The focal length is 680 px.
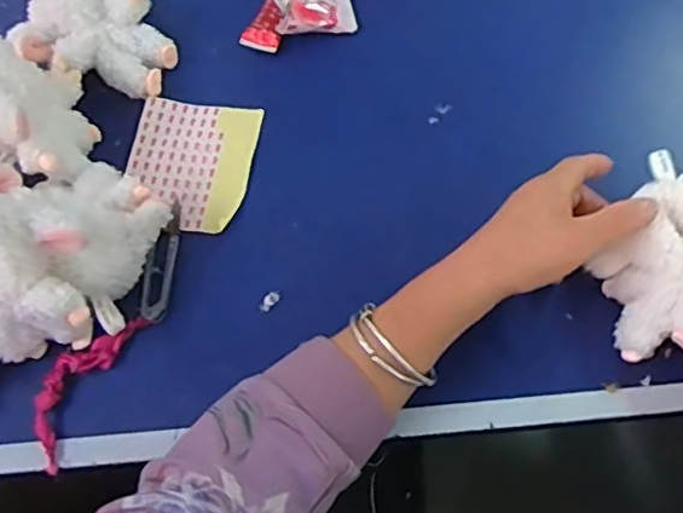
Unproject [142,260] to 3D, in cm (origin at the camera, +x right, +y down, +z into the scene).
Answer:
(-14.6, 0.3, 51.4)

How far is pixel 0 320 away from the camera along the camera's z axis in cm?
45.8

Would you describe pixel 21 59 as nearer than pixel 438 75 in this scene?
Yes

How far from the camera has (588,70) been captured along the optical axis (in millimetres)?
593

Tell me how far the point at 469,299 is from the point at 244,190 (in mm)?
218

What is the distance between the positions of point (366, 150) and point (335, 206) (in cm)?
5.7

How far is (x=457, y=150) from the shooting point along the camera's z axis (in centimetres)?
56.1

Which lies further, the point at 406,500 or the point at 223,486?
the point at 406,500

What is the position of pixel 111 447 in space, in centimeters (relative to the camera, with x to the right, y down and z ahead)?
(-15.5, 12.9, 47.5)

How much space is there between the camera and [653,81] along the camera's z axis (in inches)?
22.88

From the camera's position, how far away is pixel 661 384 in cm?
45.9

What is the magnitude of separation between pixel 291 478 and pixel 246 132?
299 millimetres

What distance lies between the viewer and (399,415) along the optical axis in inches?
18.17

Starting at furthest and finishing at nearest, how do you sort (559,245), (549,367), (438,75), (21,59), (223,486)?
(438,75) > (21,59) > (549,367) > (559,245) > (223,486)

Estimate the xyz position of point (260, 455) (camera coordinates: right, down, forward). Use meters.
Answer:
(-0.046, 0.115, 0.398)

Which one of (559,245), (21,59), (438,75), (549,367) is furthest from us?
(438,75)

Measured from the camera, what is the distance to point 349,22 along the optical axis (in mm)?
621

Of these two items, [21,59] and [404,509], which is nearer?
[21,59]

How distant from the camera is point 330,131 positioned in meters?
0.57

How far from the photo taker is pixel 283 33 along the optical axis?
61.1 centimetres

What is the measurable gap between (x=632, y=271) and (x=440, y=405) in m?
0.16

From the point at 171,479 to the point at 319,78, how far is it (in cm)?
36.0

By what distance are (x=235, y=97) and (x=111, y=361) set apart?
24.5 cm
